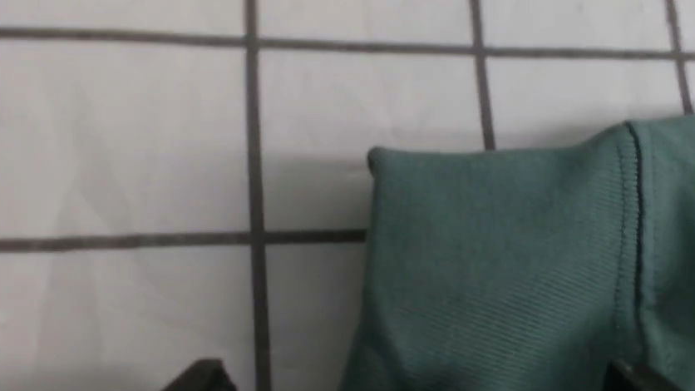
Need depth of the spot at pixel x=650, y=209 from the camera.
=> Its depth is about 6.2 inches.
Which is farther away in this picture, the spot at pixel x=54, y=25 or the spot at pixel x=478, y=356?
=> The spot at pixel x=54, y=25, by depth.
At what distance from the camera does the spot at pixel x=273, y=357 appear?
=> Roughly 5.9 inches.
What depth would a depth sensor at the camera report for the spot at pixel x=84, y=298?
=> Looks like 5.8 inches.
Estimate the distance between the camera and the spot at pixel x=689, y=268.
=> About 6.3 inches.
